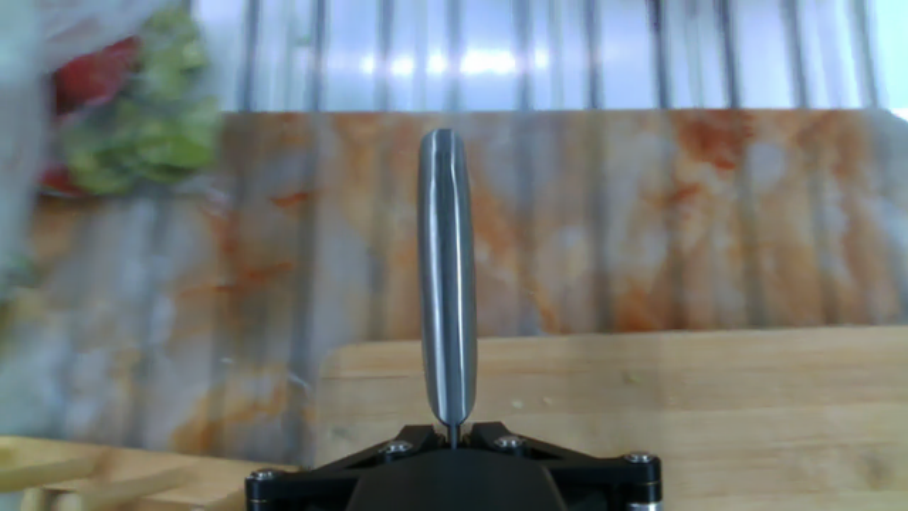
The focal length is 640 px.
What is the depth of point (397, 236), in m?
0.353
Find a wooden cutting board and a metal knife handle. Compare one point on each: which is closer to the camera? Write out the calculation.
Wooden cutting board: pixel (768, 410), depth ≈ 31.4 cm
Metal knife handle: pixel (446, 220), depth ≈ 16.2 cm
Compare the depths: 16.2 < 31.4
Closer to the camera: metal knife handle
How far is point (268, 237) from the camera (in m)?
0.353
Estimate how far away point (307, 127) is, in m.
0.369
